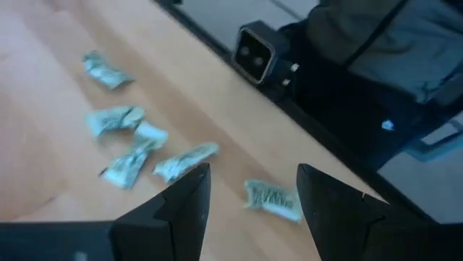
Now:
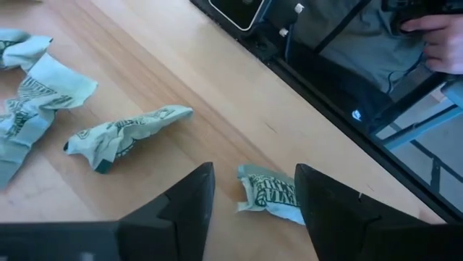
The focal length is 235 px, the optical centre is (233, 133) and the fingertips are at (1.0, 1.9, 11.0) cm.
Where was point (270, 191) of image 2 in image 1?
[264, 196]
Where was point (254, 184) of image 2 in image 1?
[255, 191]
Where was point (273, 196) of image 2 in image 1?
[265, 199]
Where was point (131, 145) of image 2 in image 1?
[185, 169]
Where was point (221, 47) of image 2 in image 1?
[243, 93]
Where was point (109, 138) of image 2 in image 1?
[174, 165]
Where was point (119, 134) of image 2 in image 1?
[180, 163]
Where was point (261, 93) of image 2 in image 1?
[270, 127]
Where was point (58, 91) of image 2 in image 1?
[150, 140]
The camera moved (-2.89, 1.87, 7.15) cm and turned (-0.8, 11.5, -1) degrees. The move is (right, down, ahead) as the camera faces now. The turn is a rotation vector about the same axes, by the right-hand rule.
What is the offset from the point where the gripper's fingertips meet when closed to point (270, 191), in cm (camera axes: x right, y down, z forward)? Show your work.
Match in image 1: (264, 196)
Lens distortion: small
With the camera's turn undone = (264, 196) rotated by (0.8, -11.5, 1) degrees = (216, 192)
Disparity in x = 216 − 270 = -54 px
Pixels from centre = 216 − 233 = -17 px
Depth = (focal length × move right − pixels from centre × move ahead) / disparity = (235 × (-2.89) − (-17) × 7.15) / (-54) = (-679.15 − (-121.55)) / (-54) = -557.6 / (-54) = 10.3 cm
Right of the camera = (x − centre x) × depth / focal length = (270 − 233) × 10.3 / 235 = 1.6 cm
Down from the camera = (y − centre y) × depth / focal length = (191 − 133) × 10.3 / 235 = 2.5 cm
From the fingertips = (right, down, depth) − fingertips = (1.6, 2.5, 10.3) − (1.0, 1.9, 11.0) = (0.6, 0.6, -0.7) cm
Would the fingertips close on that exact spot? yes
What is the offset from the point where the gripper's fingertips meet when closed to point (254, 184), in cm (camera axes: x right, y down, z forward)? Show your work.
Match in image 1: (255, 191)
Lens distortion: small
With the camera's turn undone = (255, 191) rotated by (0.8, -11.5, 1) degrees = (207, 188)
Disparity in x = 207 − 254 = -47 px
Pixels from centre = 207 − 233 = -26 px
Depth = (focal length × move right − pixels from centre × move ahead) / disparity = (235 × (-2.89) − (-26) × 7.15) / (-47) = (-679.15 − (-185.9)) / (-47) = -493.25 / (-47) = 10.5 cm
Right of the camera = (x − centre x) × depth / focal length = (254 − 233) × 10.5 / 235 = 0.9 cm
Down from the camera = (y − centre y) × depth / focal length = (184 − 133) × 10.5 / 235 = 2.3 cm
From the fingertips = (right, down, depth) − fingertips = (0.9, 2.3, 10.5) − (1.0, 1.9, 11.0) = (-0.1, 0.4, -0.5) cm
Would the fingertips close on that exact spot? yes
